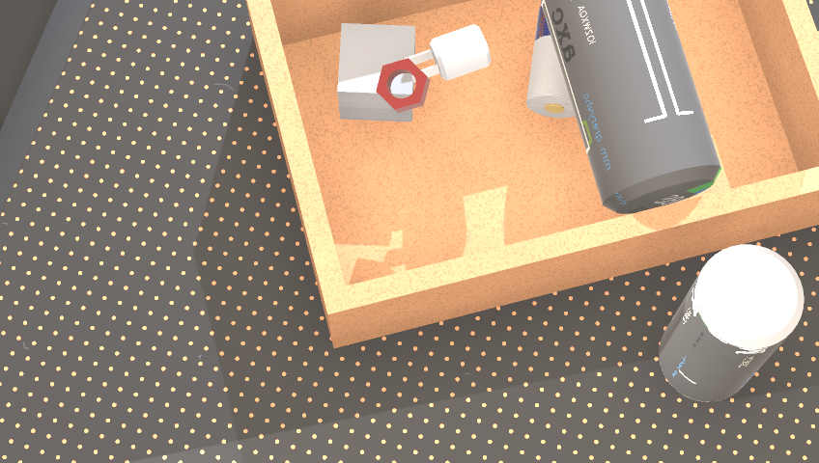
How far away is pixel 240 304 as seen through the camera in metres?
0.950

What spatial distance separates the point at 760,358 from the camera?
83.5cm

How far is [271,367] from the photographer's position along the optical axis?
0.938 m

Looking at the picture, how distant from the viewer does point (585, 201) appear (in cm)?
96.6

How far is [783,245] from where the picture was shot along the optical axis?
96.1cm

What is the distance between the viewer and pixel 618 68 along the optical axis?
0.893 m

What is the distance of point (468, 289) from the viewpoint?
0.898 meters

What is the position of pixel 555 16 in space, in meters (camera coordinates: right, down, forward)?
(0.081, -0.118, 0.919)

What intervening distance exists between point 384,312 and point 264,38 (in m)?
0.166

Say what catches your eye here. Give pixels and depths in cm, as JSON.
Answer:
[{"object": "can", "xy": [730, 322], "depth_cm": 80.8}, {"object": "block", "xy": [367, 67], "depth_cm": 94.5}]

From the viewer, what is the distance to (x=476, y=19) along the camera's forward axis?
1.001 metres

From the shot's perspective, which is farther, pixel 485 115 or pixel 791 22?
pixel 485 115

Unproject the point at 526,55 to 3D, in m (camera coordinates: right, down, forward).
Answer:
(0.070, -0.105, 0.993)

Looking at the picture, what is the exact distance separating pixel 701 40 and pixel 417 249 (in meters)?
0.214

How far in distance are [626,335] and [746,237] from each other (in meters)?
0.088

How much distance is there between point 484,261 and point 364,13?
0.623 ft
